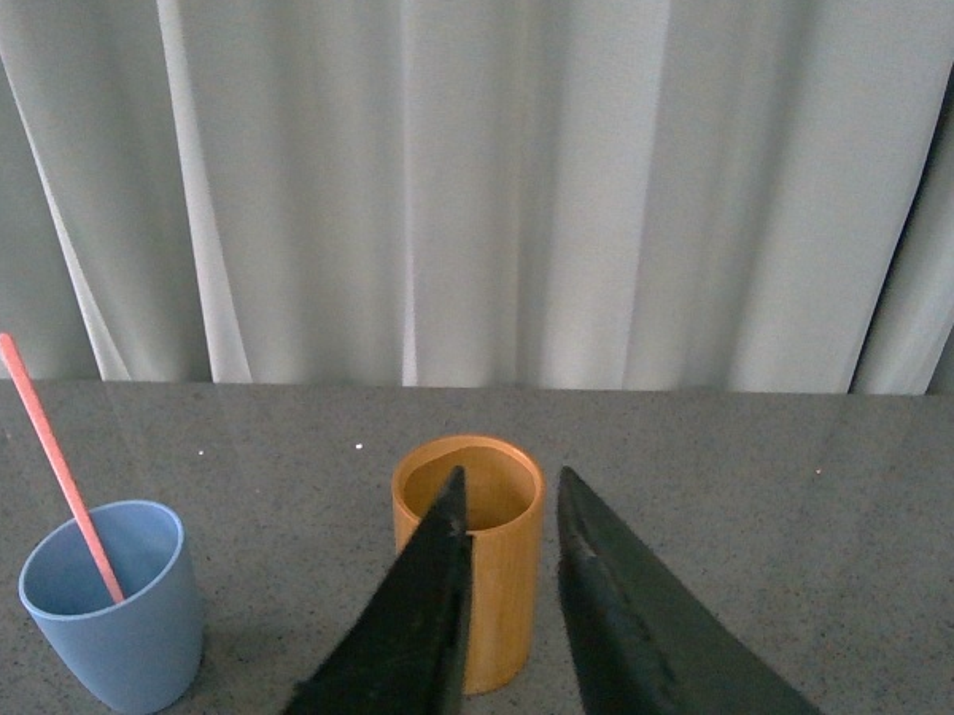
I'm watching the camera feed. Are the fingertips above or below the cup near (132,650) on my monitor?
Above.
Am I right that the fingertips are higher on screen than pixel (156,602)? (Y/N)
Y.
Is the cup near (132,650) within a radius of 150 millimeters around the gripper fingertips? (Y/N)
N.
